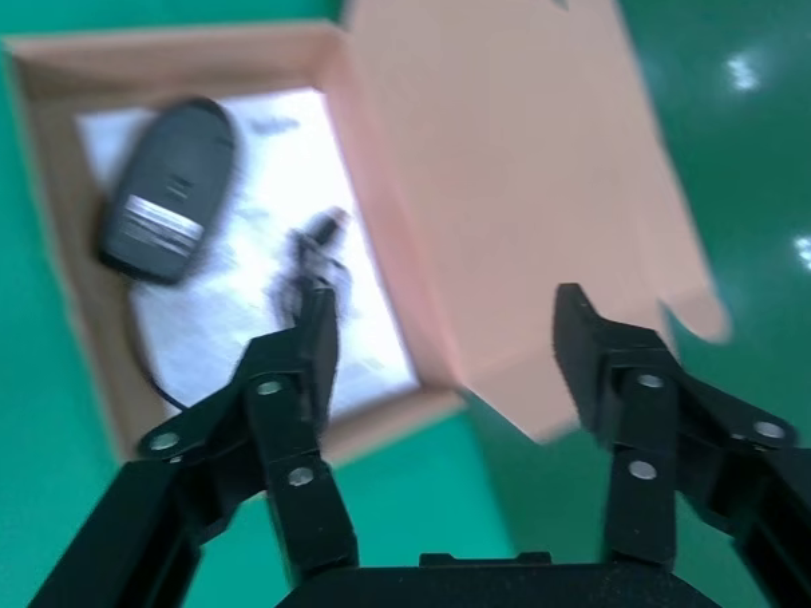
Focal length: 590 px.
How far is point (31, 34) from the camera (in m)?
0.329
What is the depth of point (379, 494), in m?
0.375
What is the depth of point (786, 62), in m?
0.590
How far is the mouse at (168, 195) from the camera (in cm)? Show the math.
Real span ≈ 11.3 cm
Edges: (130, 275), (214, 102)
Span in the image = √((214 - 130)² + (275 - 102)²) = 192 px
Distance from the camera = focal length × real span / span in the image = 590 × 11.3 / 192 = 34.7 cm
